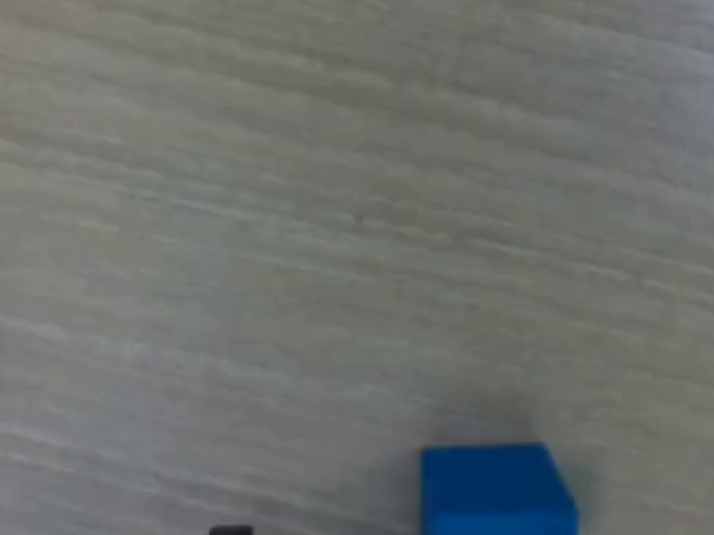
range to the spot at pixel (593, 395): 0.180 m
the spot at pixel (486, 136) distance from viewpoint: 0.166 m
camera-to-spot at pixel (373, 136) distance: 0.165 m
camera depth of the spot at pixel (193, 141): 0.164 m
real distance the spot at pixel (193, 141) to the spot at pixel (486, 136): 0.054 m
